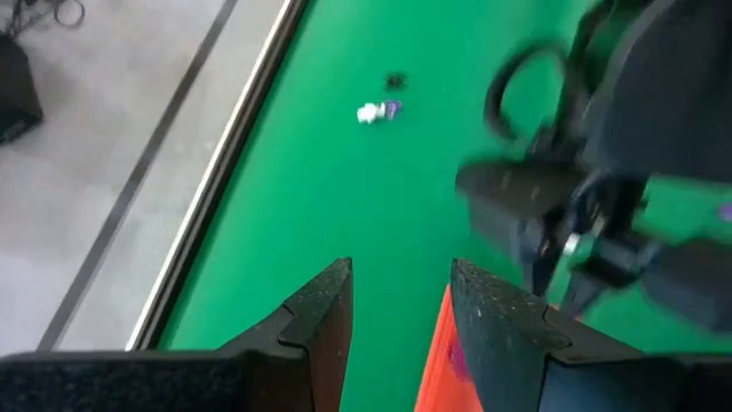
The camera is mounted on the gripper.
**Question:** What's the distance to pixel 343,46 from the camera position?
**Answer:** Around 20.7 in

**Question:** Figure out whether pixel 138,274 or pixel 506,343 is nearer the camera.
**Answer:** Pixel 506,343

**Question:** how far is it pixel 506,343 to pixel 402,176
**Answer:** Around 14.9 in

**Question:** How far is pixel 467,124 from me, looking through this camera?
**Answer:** Around 17.7 in

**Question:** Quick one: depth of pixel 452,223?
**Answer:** Around 16.3 in

